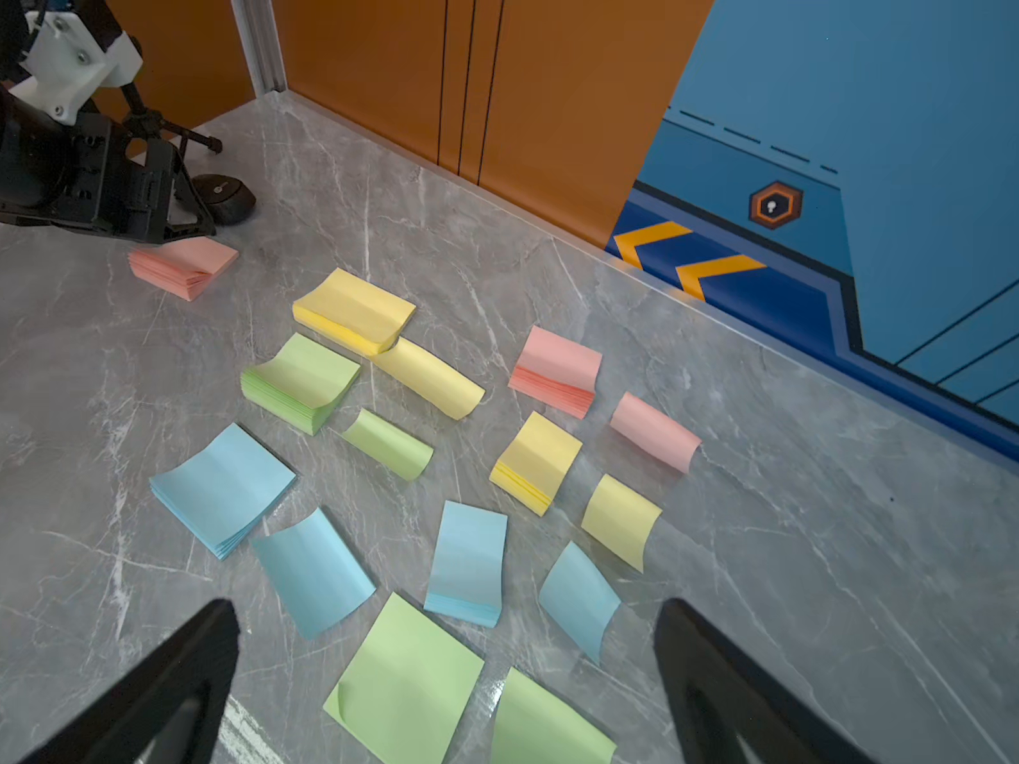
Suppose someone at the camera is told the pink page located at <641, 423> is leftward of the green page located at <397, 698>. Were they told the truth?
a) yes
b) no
b) no
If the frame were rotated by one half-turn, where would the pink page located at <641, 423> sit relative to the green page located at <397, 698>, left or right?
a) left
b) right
a) left
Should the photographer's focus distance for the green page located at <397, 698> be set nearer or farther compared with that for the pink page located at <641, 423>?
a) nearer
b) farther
a) nearer
